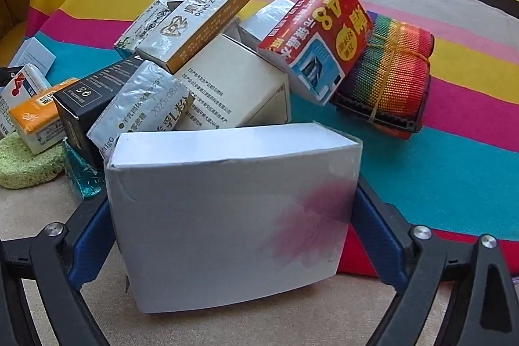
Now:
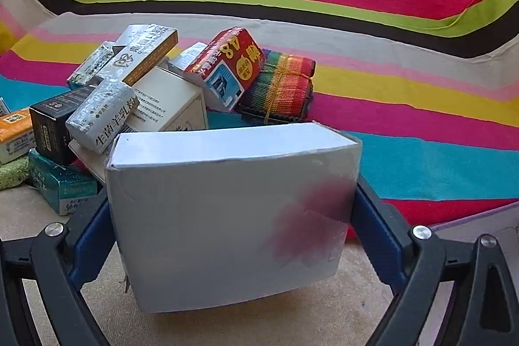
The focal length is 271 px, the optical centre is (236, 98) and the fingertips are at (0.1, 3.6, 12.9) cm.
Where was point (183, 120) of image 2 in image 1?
[256, 119]
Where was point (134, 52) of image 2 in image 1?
[190, 13]
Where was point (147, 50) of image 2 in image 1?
[209, 10]
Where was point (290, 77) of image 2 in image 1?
[405, 58]
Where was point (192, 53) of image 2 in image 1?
[273, 14]
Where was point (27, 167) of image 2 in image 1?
[63, 157]
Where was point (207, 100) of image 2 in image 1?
[293, 93]
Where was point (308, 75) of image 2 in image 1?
[427, 56]
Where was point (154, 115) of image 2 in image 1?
[214, 116]
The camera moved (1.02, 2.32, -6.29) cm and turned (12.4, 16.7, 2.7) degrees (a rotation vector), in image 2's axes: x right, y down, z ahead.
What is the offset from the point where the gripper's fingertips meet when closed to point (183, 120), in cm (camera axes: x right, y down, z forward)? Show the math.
In image 1: (256, 119)
Lens distortion: small
Corrected for the turn = (256, 119) rotated by (-12.4, -16.7, -2.7) degrees = (177, 182)
Parallax in y = 182 - 120 = 62 px
Pixels from centre = 182 - 98 = 84 px
Depth = (focal length * move down - pixels from centre * move ahead) / parallax = (271 * 2.32 - 84 * (-6.29)) / 62 = (628.72 - (-528.36)) / 62 = 1157.08 / 62 = 18.7 cm
Right of the camera = (x - centre x) * depth / focal length = (183 - 236) * 18.7 / 271 = -3.7 cm
Down from the camera = (y - centre y) * depth / focal length = (120 - 98) * 18.7 / 271 = 1.5 cm
From the fingertips = (right, down, depth) - fingertips = (-3.7, 1.5, 18.7) - (0.1, 3.6, 12.9) = (-3.8, -2.1, 5.8) cm
Between the fingers? no
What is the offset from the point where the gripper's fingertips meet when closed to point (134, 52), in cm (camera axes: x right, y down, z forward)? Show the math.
In image 1: (190, 13)
Lens distortion: too large to triangulate
Depth by eye ≈ 21.4 cm
Right of the camera ≈ -8.6 cm
Down from the camera ≈ -3.9 cm
From the fingertips = (right, down, depth) - fingertips = (-8.6, -3.9, 21.4) - (0.1, 3.6, 12.9) = (-8.7, -7.5, 8.5) cm
Between the fingers? no
